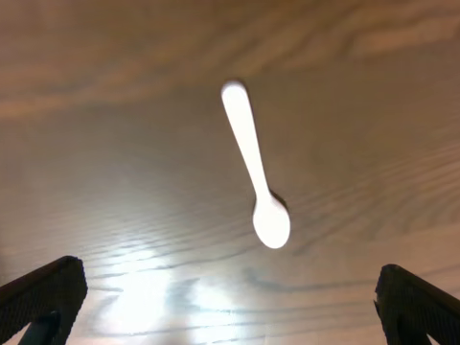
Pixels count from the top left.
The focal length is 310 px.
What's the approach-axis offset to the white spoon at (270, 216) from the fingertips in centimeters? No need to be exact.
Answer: ~18 centimetres
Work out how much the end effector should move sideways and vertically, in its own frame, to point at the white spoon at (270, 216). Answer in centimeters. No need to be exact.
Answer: 4 centimetres to the right; 9 centimetres down
